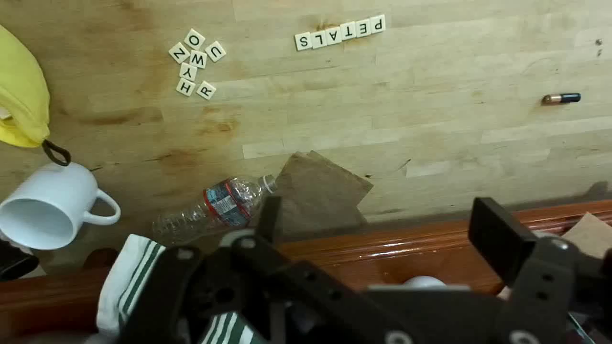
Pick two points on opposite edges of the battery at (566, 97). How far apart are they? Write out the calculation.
Real span ~ 5.7 cm
Edges: (542, 99), (580, 97)
Span in pixels = sqrt((580 - 542)**2 + (99 - 97)**2) = 38 px
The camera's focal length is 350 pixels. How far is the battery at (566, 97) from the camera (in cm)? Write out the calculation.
Distance = focal length * real span / span in pixels = 350 * 5.7 / 38 = 52.5 cm
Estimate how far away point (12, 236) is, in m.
0.431
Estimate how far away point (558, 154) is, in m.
0.582
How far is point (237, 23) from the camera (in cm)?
41.6
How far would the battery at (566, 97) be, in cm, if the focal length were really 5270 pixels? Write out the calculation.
Distance = focal length * real span / span in pixels = 5270 * 5.7 / 38 = 790.5 cm
